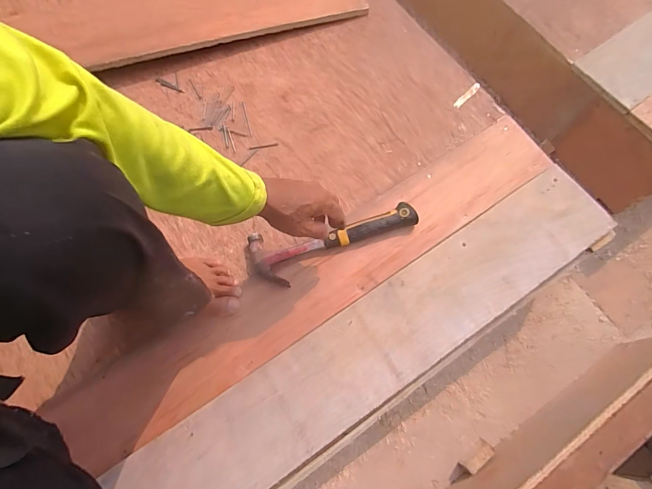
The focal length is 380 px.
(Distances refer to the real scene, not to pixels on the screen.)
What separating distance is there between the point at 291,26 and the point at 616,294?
905 millimetres

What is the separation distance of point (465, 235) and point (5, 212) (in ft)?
1.971

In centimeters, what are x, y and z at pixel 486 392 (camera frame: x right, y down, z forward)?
(32.3, 29.9, 76.7)

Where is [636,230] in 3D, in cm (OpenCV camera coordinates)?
(71.2, -3.2, 88.0)

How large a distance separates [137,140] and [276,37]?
57.9 centimetres

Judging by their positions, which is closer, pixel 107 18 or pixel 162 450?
pixel 162 450

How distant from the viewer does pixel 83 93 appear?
0.847 feet

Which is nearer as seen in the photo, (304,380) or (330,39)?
(304,380)

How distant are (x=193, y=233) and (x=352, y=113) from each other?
371 millimetres

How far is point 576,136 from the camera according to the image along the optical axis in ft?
2.901

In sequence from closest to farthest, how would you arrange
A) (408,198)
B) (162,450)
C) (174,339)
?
(162,450) < (174,339) < (408,198)

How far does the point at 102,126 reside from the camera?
267mm

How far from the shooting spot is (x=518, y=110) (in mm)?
1011

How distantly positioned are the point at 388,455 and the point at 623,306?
0.602m

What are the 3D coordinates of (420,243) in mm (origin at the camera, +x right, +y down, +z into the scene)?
(157, -1, 635)

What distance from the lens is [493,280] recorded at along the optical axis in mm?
604

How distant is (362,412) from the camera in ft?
1.789

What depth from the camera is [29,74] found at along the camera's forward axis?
0.721ft

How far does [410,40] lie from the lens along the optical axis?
0.814m

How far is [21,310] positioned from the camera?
9.55 inches

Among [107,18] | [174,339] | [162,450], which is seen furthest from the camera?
[107,18]

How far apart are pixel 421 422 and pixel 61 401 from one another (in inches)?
24.88
